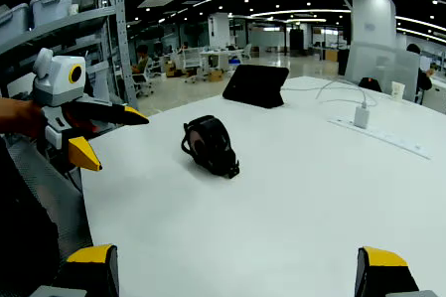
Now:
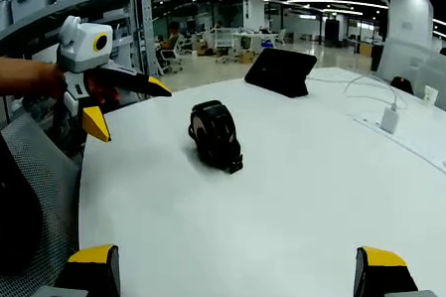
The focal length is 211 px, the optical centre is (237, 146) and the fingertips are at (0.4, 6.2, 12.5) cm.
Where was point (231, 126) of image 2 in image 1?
[226, 136]
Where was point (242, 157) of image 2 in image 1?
[238, 163]
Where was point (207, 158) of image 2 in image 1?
[206, 167]
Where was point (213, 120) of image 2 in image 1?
[210, 132]
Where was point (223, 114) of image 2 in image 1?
[218, 126]
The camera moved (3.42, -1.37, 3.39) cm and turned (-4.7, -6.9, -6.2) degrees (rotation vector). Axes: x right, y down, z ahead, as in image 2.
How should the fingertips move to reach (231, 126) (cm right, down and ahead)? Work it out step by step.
Match in image 1: (226, 136)
Lens distortion: small
With the camera's turn undone = (226, 136) rotated by (4.7, 6.9, 6.2) degrees = (254, 119)
Shift in x = 254 - 231 = 23 px
Pixels from centre = 254 - 237 = 17 px
Depth = (focal length · move right - pixels from centre · move ahead) / shift = (211 · 3.42 - 17 · 3.39) / 23 = (721.62 - 57.63) / 23 = 663.99 / 23 = 28.9 cm
Right of the camera = (x - centre x) · depth / focal length = (231 - 237) · 28.9 / 211 = -0.8 cm
Down from the camera = (y - centre y) · depth / focal length = (126 - 146) · 28.9 / 211 = -2.7 cm
From the fingertips = (right, down, depth) - fingertips = (-0.8, -2.7, 28.9) - (0.4, 6.2, 12.5) = (-1.2, -8.9, 16.4) cm
Between the fingers? no
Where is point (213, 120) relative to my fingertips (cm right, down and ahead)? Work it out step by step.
Match in image 1: (210, 132)
Lens distortion: small
With the camera's turn undone = (210, 132) rotated by (4.7, 6.9, 6.2) degrees = (238, 113)
Shift in x = 238 - 213 = 25 px
Pixels from centre = 238 - 237 = 1 px
Depth = (focal length · move right - pixels from centre · move ahead) / shift = (211 · 3.42 - 1 · 3.39) / 25 = (721.62 - 3.39) / 25 = 718.23 / 25 = 28.7 cm
Right of the camera = (x - centre x) · depth / focal length = (213 - 237) · 28.7 / 211 = -3.3 cm
Down from the camera = (y - centre y) · depth / focal length = (120 - 146) · 28.7 / 211 = -3.5 cm
From the fingertips = (right, down, depth) - fingertips = (-3.3, -3.5, 28.7) - (0.4, 6.2, 12.5) = (-3.7, -9.7, 16.2) cm
Between the fingers? no
